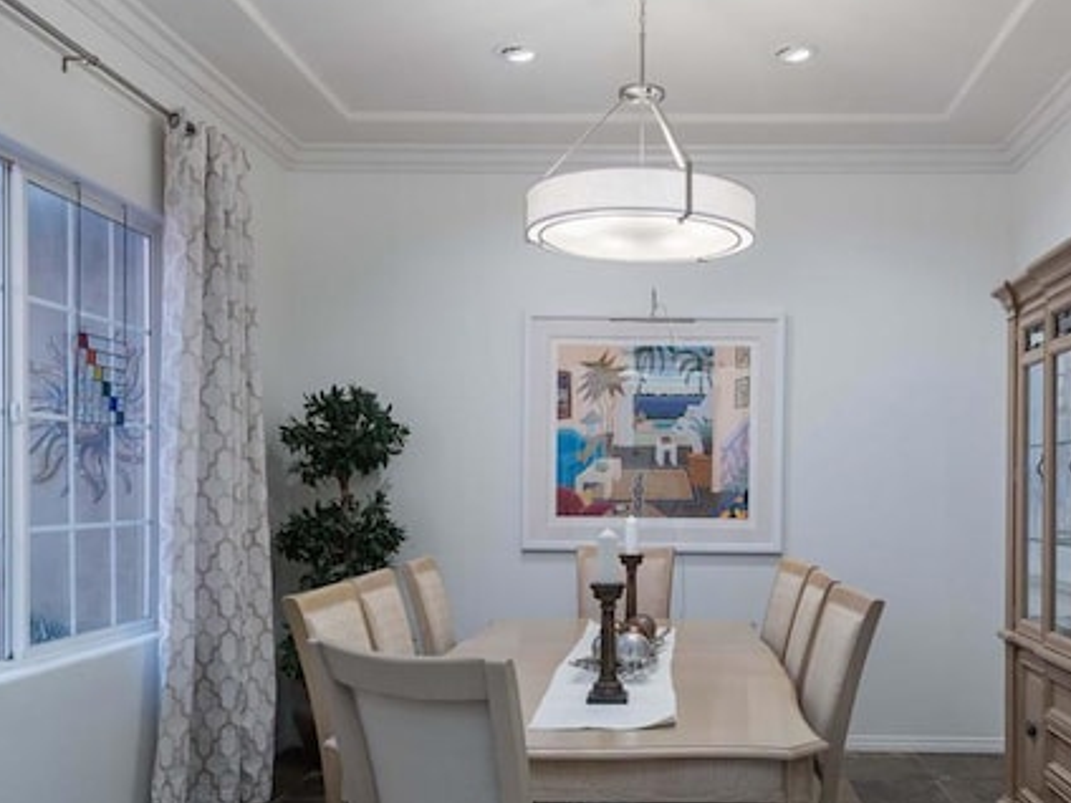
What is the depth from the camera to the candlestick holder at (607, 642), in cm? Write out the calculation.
Edges: (606, 582), (606, 705)
True size across the view: about 29.3 cm
Size in the image = 705 - 582 = 123 px
Focal length: about 1000 px
Depth = focal length * true size / size in the image = 1000 * 29.3 / 123 = 238.2 cm
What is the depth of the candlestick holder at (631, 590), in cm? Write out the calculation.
Edges: (629, 553), (634, 620)
True size across the view: about 19.5 cm
Size in the image = sqrt((634 - 629)^2 + (620 - 553)^2) = 67 px
Depth = focal length * true size / size in the image = 1000 * 19.5 / 67 = 291.0 cm
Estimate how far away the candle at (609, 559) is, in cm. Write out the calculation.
Edges: (607, 527), (607, 584)
True size across the view: about 13.9 cm
Size in the image = 584 - 527 = 57 px
Depth = focal length * true size / size in the image = 1000 * 13.9 / 57 = 243.9 cm
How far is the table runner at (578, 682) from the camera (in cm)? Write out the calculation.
Edges: (529, 720), (676, 719)
True size across the view: about 34.8 cm
Size in the image = sqrt((676 - 529)^2 + (720 - 719)^2) = 147 px
Depth = focal length * true size / size in the image = 1000 * 34.8 / 147 = 236.7 cm
